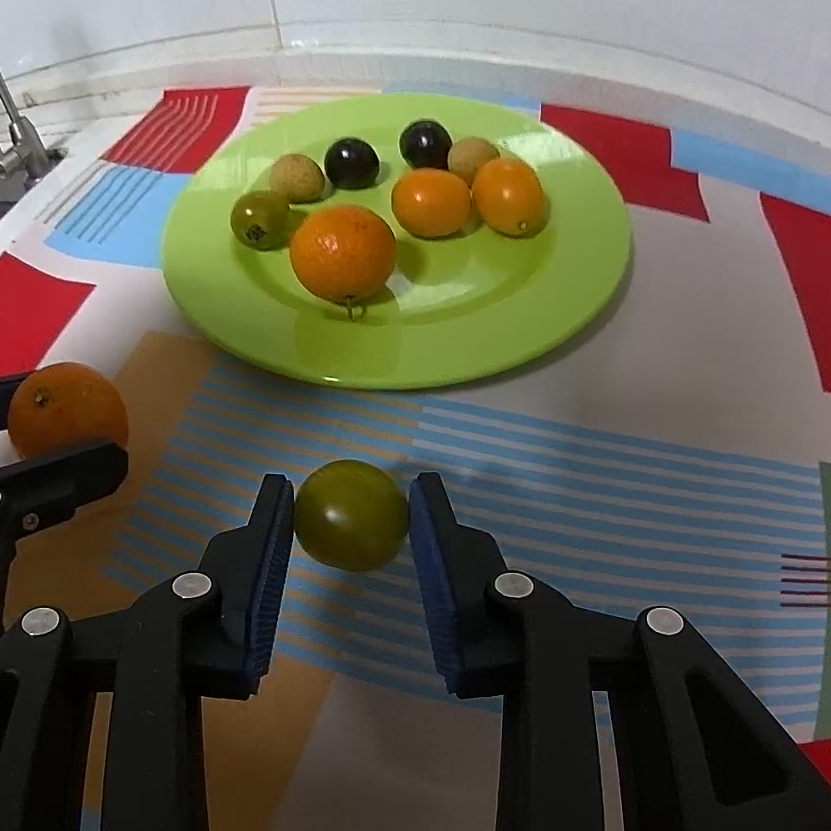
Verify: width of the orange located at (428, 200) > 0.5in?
yep

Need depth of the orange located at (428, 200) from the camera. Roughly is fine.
around 8in

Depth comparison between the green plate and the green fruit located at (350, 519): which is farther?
the green plate

